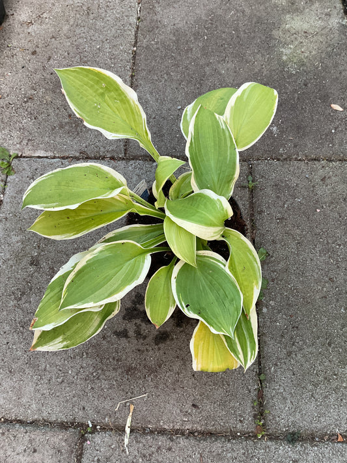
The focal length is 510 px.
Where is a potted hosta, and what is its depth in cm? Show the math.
Position in the image: (168, 236)
Edges: (135, 93), (194, 369)
Apparent span = sqrt((194 - 135)^2 + (369 - 93)^2) = 282 px
Physical span: about 36.9 cm
Depth = focal length * physical span / apparent span = 510 * 36.9 / 282 = 66.7 cm
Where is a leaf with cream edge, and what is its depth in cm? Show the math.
Position in the image: (73, 187)
Edges: (23, 197), (123, 178)
Apparent span = sqrt((123 - 23)^2 + (197 - 178)^2) = 102 px
Physical span: about 12.8 cm
Depth = focal length * physical span / apparent span = 510 * 12.8 / 102 = 64.0 cm
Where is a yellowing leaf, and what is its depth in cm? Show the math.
Position in the image: (210, 351)
Edges: (194, 330), (225, 369)
Apparent span = sqrt((225 - 194)^2 + (369 - 330)^2) = 50 px
Physical span: about 7.0 cm
Depth = focal length * physical span / apparent span = 510 * 7.0 / 50 = 71.4 cm
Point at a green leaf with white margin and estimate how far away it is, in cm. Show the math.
Position in the image: (82, 217)
Edges: (28, 229), (133, 203)
Apparent span = sqrt((133 - 28)^2 + (229 - 203)^2) = 108 px
Physical span: about 14.5 cm
Depth = focal length * physical span / apparent span = 510 * 14.5 / 108 = 68.5 cm
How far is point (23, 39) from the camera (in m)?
1.056
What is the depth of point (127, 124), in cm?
69.3
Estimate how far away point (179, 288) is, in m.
0.671
